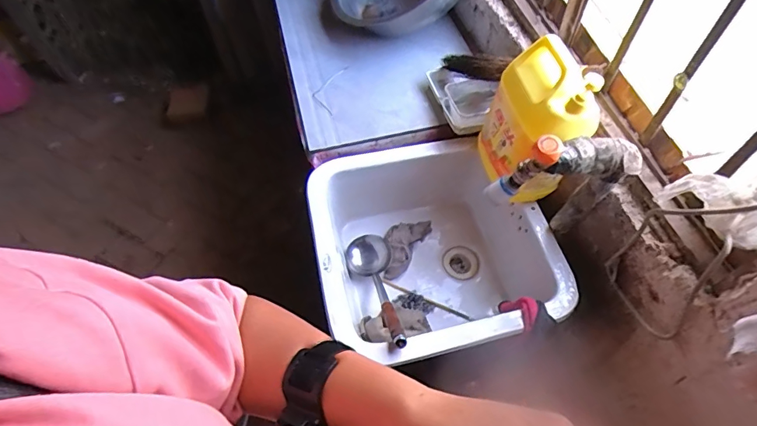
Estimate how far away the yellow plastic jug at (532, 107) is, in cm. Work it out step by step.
Edges: (573, 57), (488, 179)
Physical span ≈ 27.5 cm
Span in pixels = √((573 − 488)² + (179 − 57)²) = 149 px
Focal length ≈ 450 px
Distance from the camera = focal length × physical span / span in pixels = 450 × 27.5 / 149 = 83.1 cm
